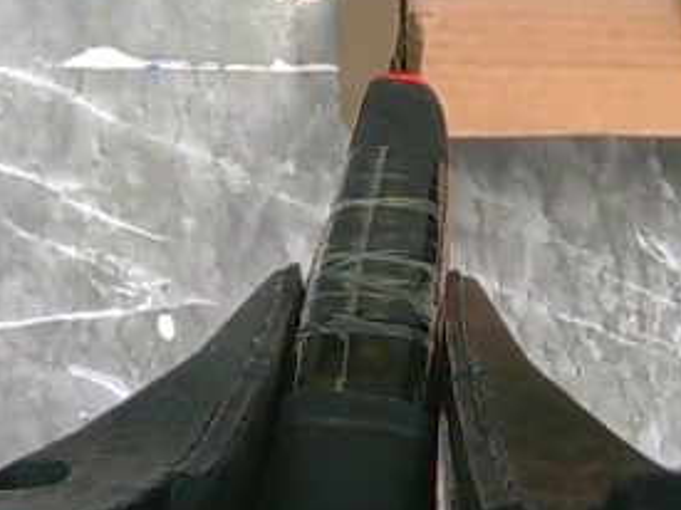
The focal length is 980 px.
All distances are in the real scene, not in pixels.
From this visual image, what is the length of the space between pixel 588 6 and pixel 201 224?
5.81 inches

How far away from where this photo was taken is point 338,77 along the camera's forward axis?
1.056 ft

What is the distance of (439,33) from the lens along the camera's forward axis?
0.227 m

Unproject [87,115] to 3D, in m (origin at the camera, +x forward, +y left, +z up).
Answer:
(0.311, 0.079, 0.045)

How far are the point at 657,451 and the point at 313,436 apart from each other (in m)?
0.285

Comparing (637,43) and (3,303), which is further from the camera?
(3,303)

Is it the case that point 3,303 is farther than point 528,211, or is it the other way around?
point 528,211

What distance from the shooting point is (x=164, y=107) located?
0.314 m

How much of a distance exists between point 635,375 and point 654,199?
0.214 feet

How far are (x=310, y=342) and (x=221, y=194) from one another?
20.3 cm

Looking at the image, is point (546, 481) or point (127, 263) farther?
point (127, 263)

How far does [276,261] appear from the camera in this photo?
32.8cm

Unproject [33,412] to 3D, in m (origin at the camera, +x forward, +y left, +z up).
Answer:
(0.321, 0.097, -0.049)

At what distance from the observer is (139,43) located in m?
0.310

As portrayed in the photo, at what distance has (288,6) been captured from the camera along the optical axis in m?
0.316

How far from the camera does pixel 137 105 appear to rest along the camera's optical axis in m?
0.313

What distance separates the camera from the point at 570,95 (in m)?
0.238

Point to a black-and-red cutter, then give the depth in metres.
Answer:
(385, 211), 0.145 metres
